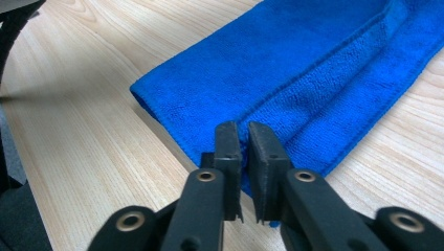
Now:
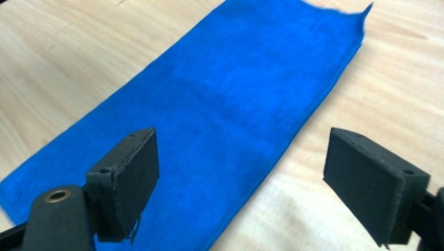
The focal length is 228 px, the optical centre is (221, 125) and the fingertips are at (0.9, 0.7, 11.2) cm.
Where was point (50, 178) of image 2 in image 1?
[178, 82]
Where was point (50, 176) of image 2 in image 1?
[178, 80]
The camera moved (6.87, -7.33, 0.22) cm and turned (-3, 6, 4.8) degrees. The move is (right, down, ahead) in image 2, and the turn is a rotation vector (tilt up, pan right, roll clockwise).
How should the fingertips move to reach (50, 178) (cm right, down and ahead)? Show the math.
In image 1: (178, 82)
Lens distortion: small
Without the rotation = (178, 82) rotated by (3, -6, -4.8) degrees = (148, 73)
Disparity in y = 73 - 178 = -105 px
Pixels from centre = 73 - 125 = -52 px
Depth = (focal length * move down - pixels from centre * move ahead) / disparity = (228 * (-7.33) - (-52) * 0.22) / (-105) = (-1671.24 - (-11.44)) / (-105) = -1659.8 / (-105) = 15.8 cm
Right of the camera = (x - centre x) * depth / focal length = (50 - 221) * 15.8 / 228 = -11.9 cm
Down from the camera = (y - centre y) * depth / focal length = (178 - 125) * 15.8 / 228 = 3.7 cm
Offset = (right, down, depth) - fingertips = (-11.9, 3.7, 15.8) - (0.9, 0.7, 11.2) = (-12.8, 3.0, 4.6) cm
Between the fingers? no
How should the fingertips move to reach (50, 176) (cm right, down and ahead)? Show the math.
In image 1: (178, 80)
Lens distortion: small
Without the rotation = (178, 80) rotated by (3, -6, -4.8) degrees = (148, 71)
Disparity in y = 71 - 176 = -105 px
Pixels from centre = 71 - 125 = -54 px
Depth = (focal length * move down - pixels from centre * move ahead) / disparity = (228 * (-7.33) - (-54) * 0.22) / (-105) = (-1671.24 - (-11.88)) / (-105) = -1659.36 / (-105) = 15.8 cm
Right of the camera = (x - centre x) * depth / focal length = (50 - 221) * 15.8 / 228 = -11.9 cm
Down from the camera = (y - centre y) * depth / focal length = (176 - 125) * 15.8 / 228 = 3.5 cm
Offset = (right, down, depth) - fingertips = (-11.9, 3.5, 15.8) - (0.9, 0.7, 11.2) = (-12.8, 2.8, 4.6) cm
Between the fingers? no
